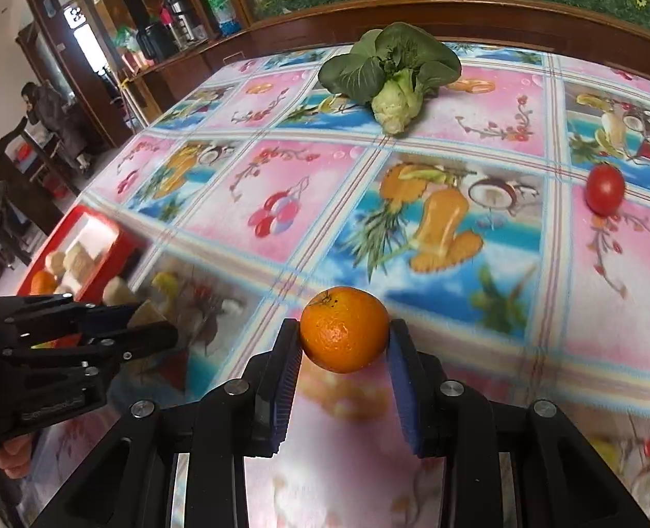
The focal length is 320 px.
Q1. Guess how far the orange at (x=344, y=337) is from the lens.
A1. 108 millimeters

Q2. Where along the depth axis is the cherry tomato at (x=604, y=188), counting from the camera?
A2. 132 millimeters

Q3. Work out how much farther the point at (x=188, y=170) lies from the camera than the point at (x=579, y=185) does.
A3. 153 millimeters

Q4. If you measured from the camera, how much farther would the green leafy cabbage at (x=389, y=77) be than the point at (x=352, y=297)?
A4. 106 millimeters

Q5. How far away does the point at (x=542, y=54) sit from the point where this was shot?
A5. 227 millimeters

